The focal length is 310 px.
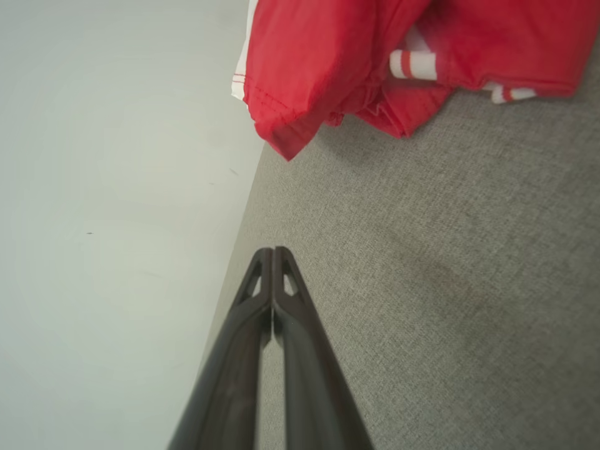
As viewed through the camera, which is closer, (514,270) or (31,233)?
(514,270)

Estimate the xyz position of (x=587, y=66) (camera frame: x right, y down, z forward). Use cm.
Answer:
(8.7, -4.8, 9.3)

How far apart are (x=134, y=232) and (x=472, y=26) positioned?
0.586 meters

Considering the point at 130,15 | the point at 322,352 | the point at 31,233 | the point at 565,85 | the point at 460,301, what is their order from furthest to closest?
the point at 31,233, the point at 130,15, the point at 460,301, the point at 565,85, the point at 322,352

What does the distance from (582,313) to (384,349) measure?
0.079 metres

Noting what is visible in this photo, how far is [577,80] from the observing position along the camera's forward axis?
0.087 meters

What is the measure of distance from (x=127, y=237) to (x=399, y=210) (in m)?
0.550

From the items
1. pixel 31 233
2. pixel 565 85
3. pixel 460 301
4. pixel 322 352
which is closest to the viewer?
pixel 322 352

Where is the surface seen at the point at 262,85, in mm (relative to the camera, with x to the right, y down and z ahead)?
(-20, -77, 169)

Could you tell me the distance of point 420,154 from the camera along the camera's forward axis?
0.143m

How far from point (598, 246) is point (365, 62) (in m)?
0.093

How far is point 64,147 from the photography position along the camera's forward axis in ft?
1.498

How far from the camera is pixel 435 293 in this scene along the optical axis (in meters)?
0.128

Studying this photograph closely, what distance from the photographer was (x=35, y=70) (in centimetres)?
39.8

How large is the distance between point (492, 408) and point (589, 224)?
0.067 m

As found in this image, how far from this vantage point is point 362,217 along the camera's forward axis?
0.556 ft

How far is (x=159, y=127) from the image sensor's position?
1.589 ft

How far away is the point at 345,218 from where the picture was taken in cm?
18.2

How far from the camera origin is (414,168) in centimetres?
14.5

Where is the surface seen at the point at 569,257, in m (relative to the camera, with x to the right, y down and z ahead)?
(0.080, 0.010, 0.093)

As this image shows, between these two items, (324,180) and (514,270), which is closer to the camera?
(514,270)

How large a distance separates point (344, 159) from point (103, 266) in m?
0.551

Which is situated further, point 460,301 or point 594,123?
point 460,301
